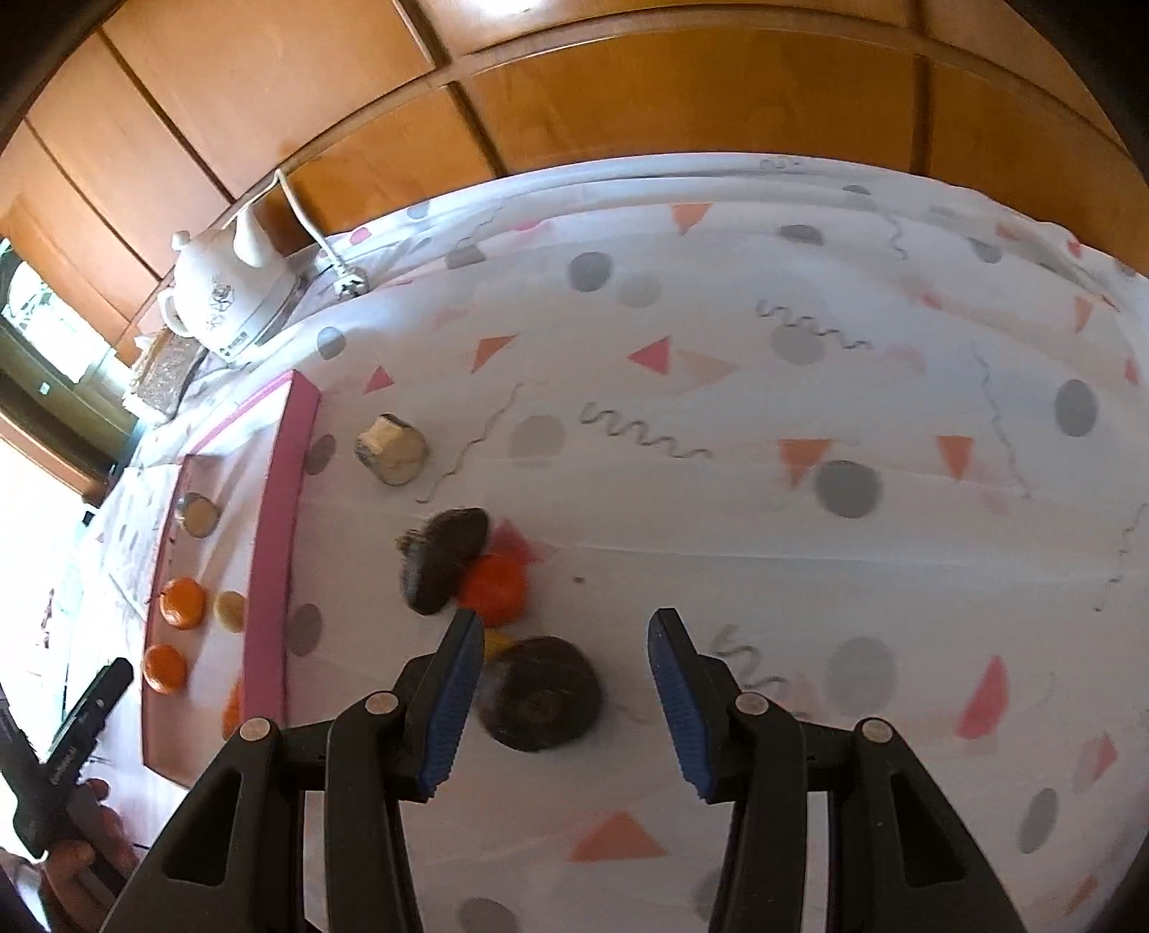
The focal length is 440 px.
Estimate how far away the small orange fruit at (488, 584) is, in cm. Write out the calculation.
Actual size ≈ 2.8 cm
Endpoints: (468, 569), (523, 610)
Size in the image = √((523 − 468)² + (610 − 569)²) = 69 px
Depth = focal length × actual size ÷ size in the image = 440 × 2.8 ÷ 69 = 17.9 cm
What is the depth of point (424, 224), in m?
0.38
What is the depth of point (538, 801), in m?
0.14
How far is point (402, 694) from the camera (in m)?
0.08
